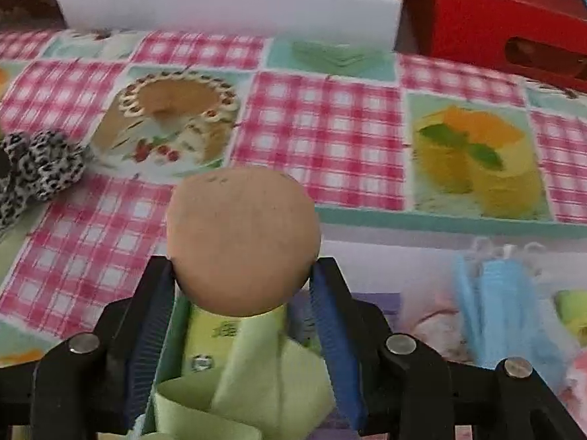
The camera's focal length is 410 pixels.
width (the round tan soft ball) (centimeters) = 4.5
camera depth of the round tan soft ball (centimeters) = 11.5
